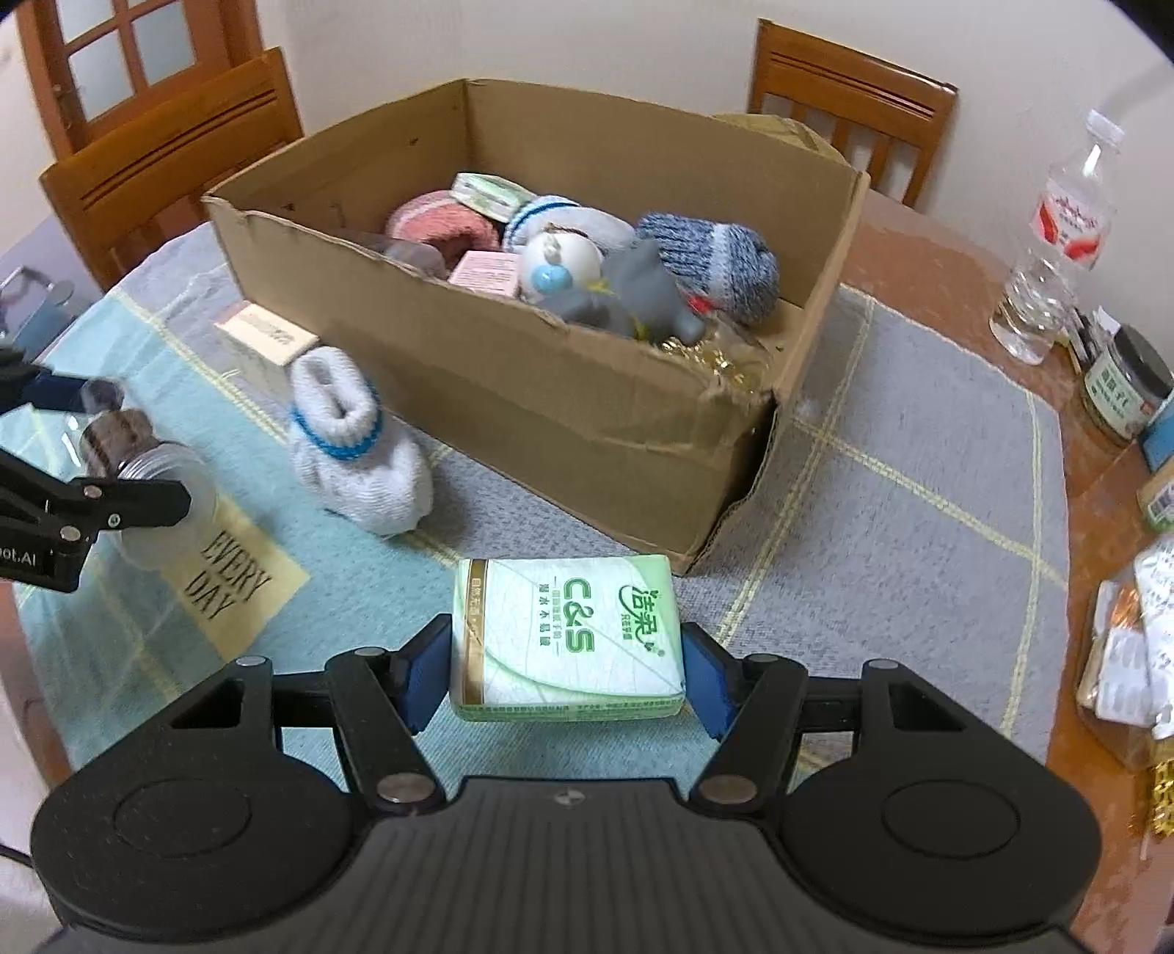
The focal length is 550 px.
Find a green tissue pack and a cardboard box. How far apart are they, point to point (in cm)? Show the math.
Green tissue pack: at (552, 641), depth ≈ 12.3 cm
Cardboard box: at (625, 435), depth ≈ 15.7 cm
Gap in the image plane ≈ 5.5 cm
Depth gap = 15.7 - 12.3 = 3.4 cm
Straight-line distance = √(gap in the image plane² + depth gap²) = √(5.5² + 3.4²) = 6.5 cm
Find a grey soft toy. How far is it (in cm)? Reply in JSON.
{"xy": [637, 299], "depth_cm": 17.8}
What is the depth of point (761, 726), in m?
0.07
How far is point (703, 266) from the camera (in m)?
0.26
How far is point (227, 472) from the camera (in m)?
0.23
